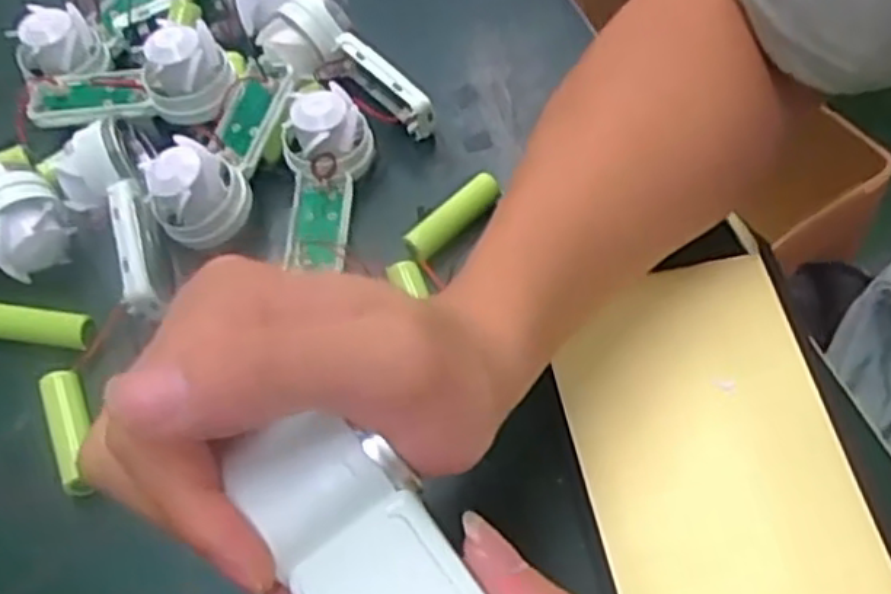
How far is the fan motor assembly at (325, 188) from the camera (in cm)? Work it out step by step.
Endpoints: (332, 82), (335, 270)
Physical size ≈ 8.4 cm
Apparent size = √((335 − 332)² + (270 − 82)²) = 188 px
Focal length ≈ 880 px
Depth = focal length × physical size ÷ apparent size = 880 × 8.4 ÷ 188 = 39.3 cm
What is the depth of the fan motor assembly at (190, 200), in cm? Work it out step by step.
Endpoints: (161, 151), (234, 237)
Physical size ≈ 4.8 cm
Apparent size = √((234 − 161)² + (237 − 151)²) = 113 px
Depth = focal length × physical size ÷ apparent size = 880 × 4.8 ÷ 113 = 37.4 cm
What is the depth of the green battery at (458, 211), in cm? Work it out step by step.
Endpoints: (409, 253), (497, 180)
Physical size ≈ 5.1 cm
Apparent size = √((497 − 409)² + (253 − 180)²) = 114 px
Depth = focal length × physical size ÷ apparent size = 880 × 5.1 ÷ 114 = 39.4 cm
